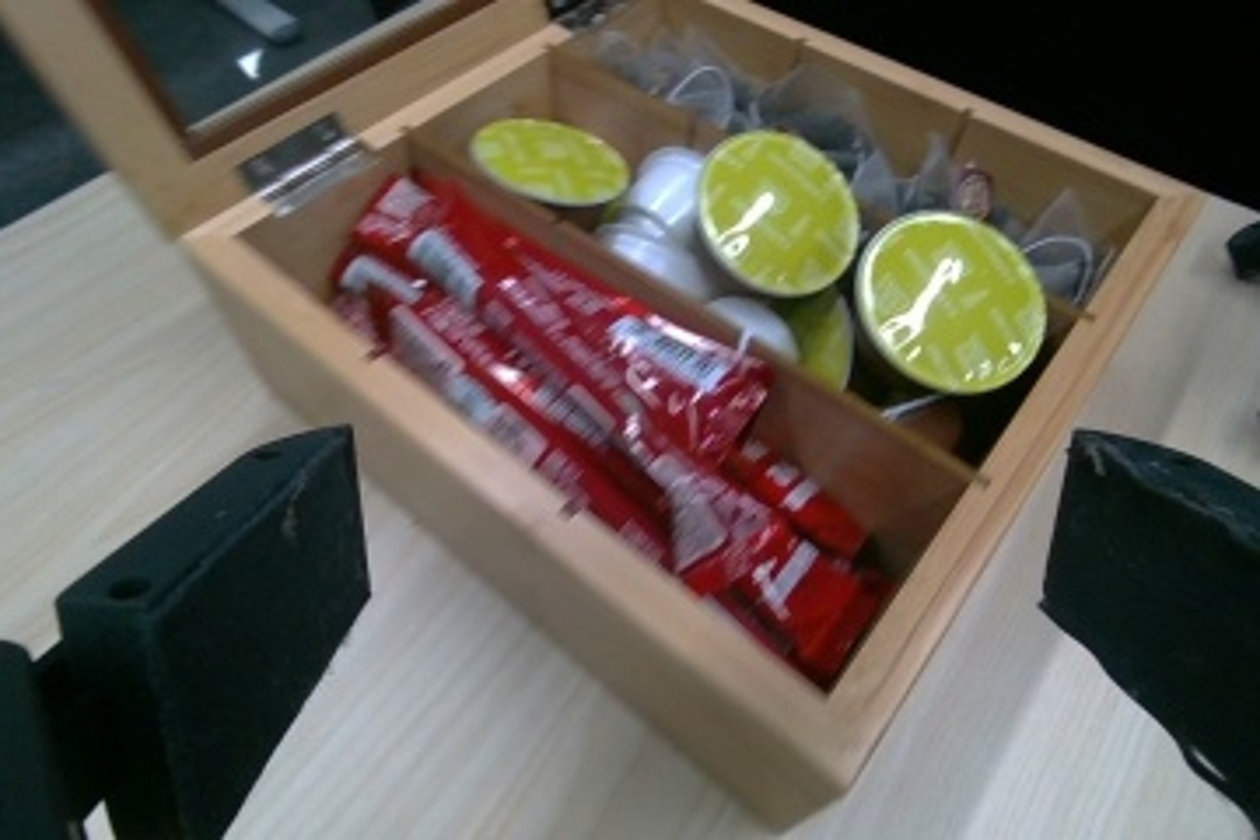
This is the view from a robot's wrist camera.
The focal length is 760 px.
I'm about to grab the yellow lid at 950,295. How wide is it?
5.3 centimetres
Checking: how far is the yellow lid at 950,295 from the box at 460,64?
18.9 centimetres
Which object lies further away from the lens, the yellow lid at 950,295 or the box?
the box
